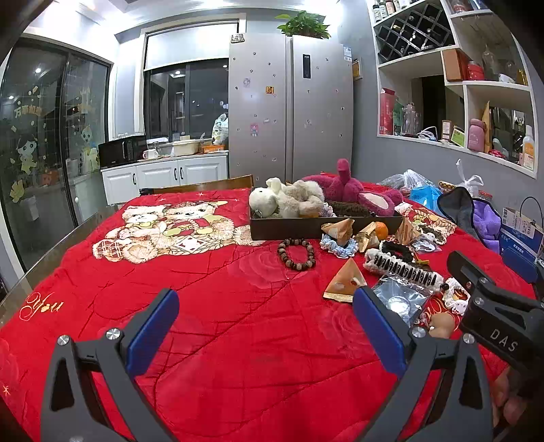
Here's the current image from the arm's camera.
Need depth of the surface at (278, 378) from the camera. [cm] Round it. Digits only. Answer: 14
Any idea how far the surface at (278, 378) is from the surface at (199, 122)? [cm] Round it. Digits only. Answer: 232
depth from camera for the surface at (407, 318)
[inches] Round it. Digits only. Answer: 7
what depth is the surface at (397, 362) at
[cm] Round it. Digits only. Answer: 6
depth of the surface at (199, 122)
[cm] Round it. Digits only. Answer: 195
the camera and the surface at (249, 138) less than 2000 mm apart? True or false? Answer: True
